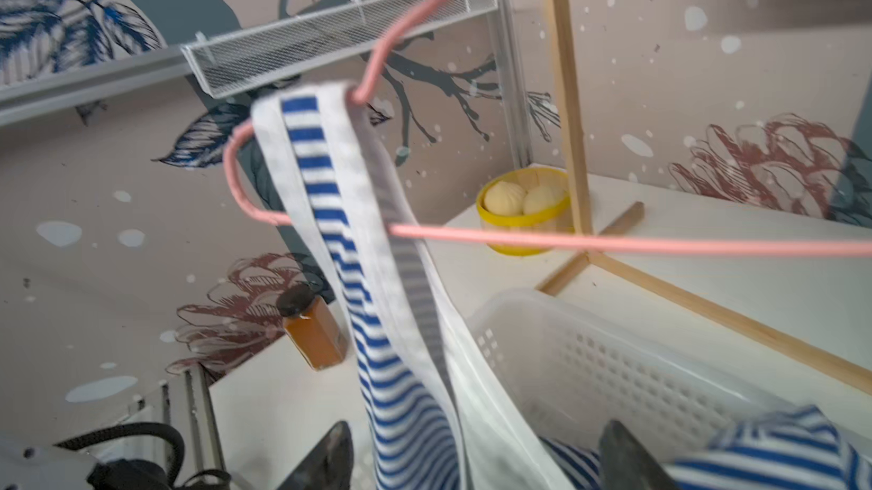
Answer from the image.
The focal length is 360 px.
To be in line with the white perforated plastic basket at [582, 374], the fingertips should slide 9.6 centimeters to the right.
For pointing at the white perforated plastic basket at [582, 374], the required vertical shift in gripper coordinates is down.
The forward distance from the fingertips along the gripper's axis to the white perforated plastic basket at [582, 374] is 17.1 centimeters.
